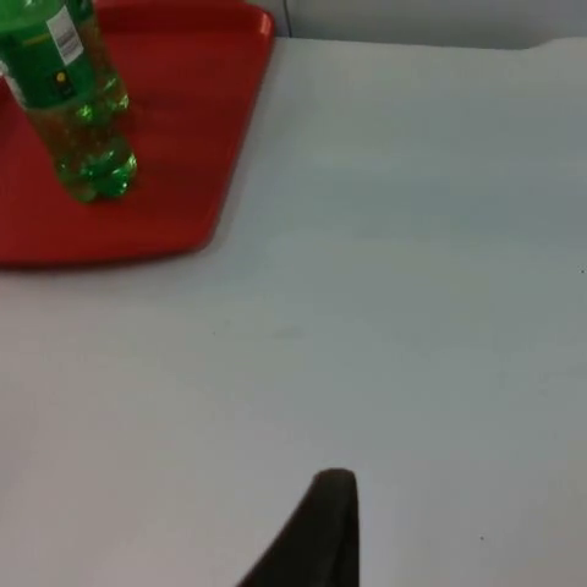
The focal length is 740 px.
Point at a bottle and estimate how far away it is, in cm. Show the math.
Position in the image: (47, 70)
Edges: (26, 113), (96, 81)
Size in pixels = √((96 − 26)² + (113 − 81)²) = 77 px
Actual size ≈ 5.5 cm
Depth = focal length × actual size / size in pixels = 740 × 5.5 / 77 = 52.9 cm
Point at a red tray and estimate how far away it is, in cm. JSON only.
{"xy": [191, 60], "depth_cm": 74.7}
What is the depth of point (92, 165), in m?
0.594
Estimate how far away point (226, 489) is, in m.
0.439
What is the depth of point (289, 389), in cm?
48.2
